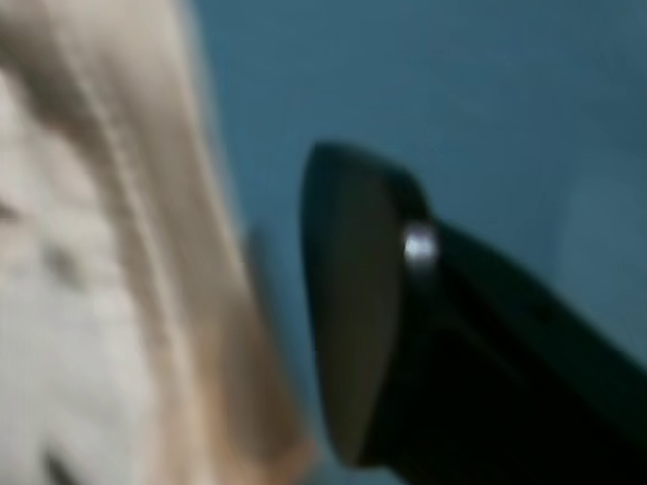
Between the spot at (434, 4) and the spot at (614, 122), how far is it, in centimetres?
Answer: about 3.4 cm
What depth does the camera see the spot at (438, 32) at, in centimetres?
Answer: about 13.4 cm
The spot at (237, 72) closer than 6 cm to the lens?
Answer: no
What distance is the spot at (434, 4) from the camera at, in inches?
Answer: about 5.2 in
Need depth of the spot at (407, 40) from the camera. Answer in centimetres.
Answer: about 13.4 cm
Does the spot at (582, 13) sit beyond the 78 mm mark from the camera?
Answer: yes
